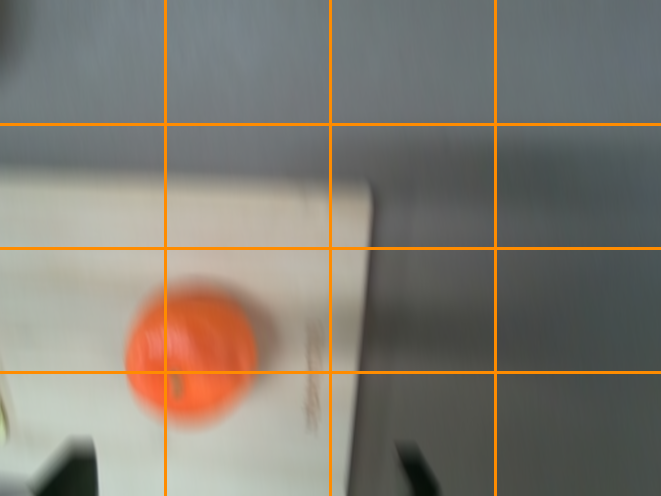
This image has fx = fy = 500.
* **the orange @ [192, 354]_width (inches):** 2.9
